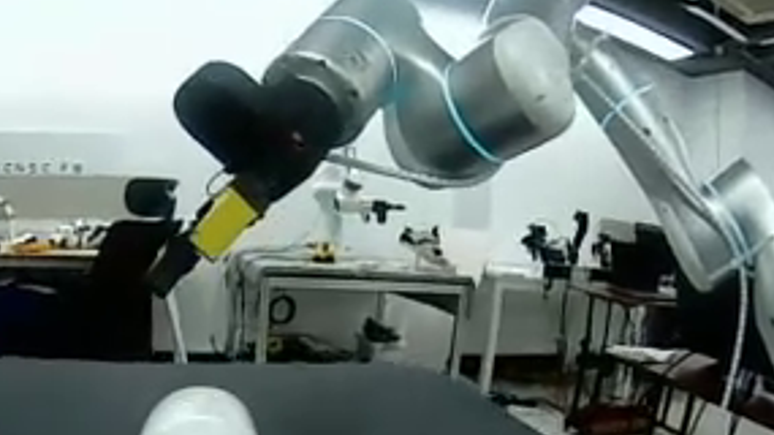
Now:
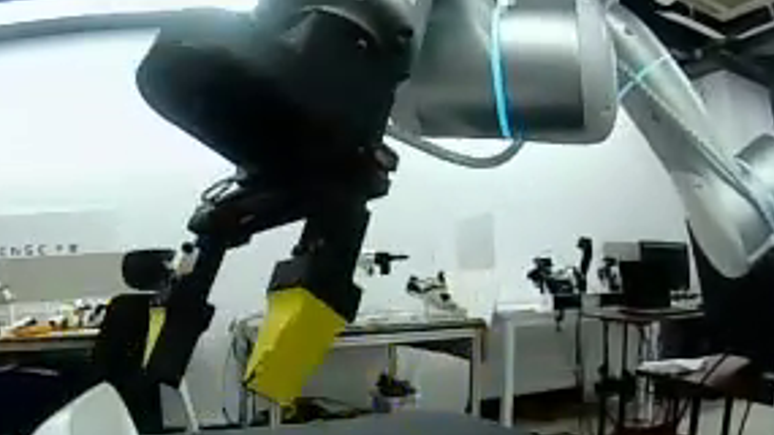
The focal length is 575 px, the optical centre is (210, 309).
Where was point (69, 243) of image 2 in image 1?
[73, 163]
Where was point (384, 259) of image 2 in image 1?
[381, 208]
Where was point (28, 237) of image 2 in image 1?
[34, 156]
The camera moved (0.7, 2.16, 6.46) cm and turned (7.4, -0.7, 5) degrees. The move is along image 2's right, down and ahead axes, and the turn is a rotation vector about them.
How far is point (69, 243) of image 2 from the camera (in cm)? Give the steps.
Same point in image 1: (73, 163)
Lens distortion: small
Without the rotation = (73, 163) rotated by (-7.4, 0.7, -5) degrees = (75, 252)
Shift in y = 252 - 243 = 9 px, too small to triangulate
Depth by eye: about 304.4 cm
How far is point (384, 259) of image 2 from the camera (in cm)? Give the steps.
Same point in image 1: (381, 208)
Lens distortion: small
Without the rotation = (381, 208) rotated by (-7.4, 0.7, -5) degrees = (380, 268)
Shift in y = 268 - 259 = 9 px, too small to triangulate
Depth by eye: about 263.2 cm
